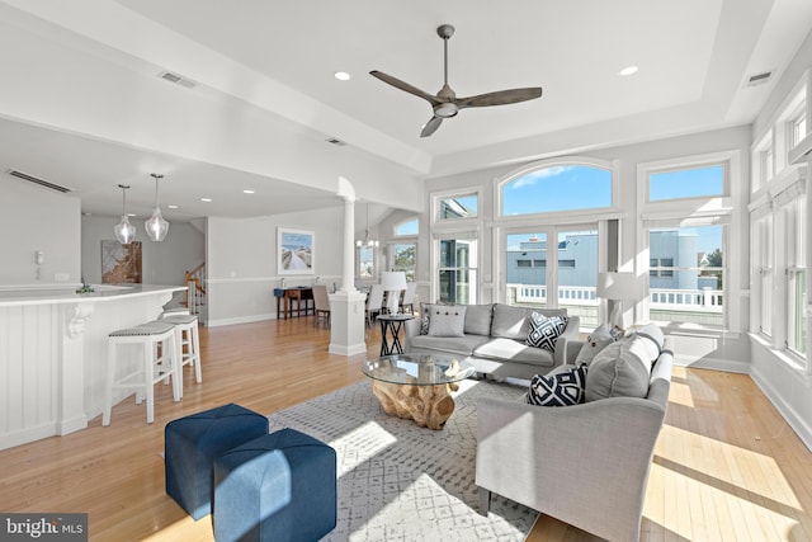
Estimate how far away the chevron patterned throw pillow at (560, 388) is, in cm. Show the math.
Edge pixels: (525, 395), (585, 388)
Actual size ≈ 31.4 cm
Size in pixels = √((585 − 525)² + (395 − 388)²) = 60 px
Focal length ≈ 390 px
Distance = focal length × actual size / size in pixels = 390 × 31.4 / 60 = 204.1 cm
